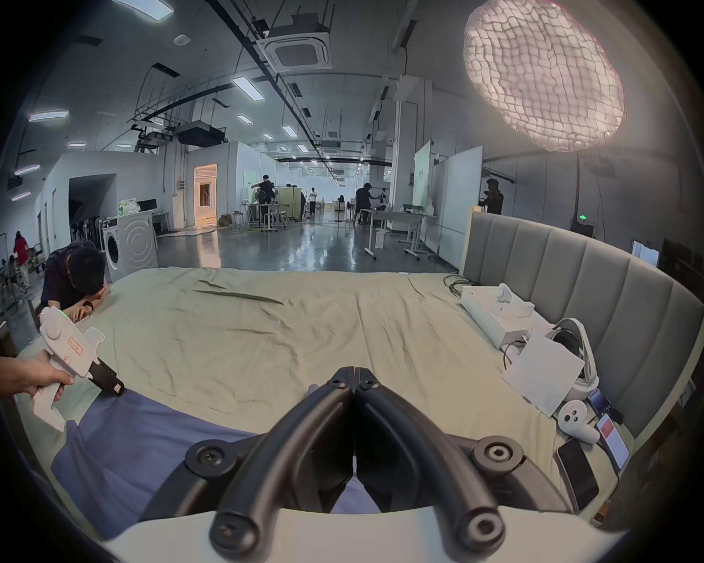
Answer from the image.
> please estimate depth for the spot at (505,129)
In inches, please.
177.8 in.
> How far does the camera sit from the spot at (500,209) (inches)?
129.4 in.
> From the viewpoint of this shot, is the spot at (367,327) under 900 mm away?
Yes.
